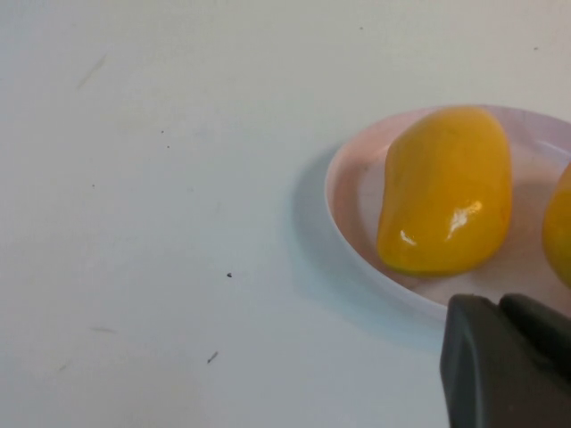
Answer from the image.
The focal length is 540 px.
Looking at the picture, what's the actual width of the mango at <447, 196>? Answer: 6.0 cm
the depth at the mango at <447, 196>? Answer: 24.6 cm
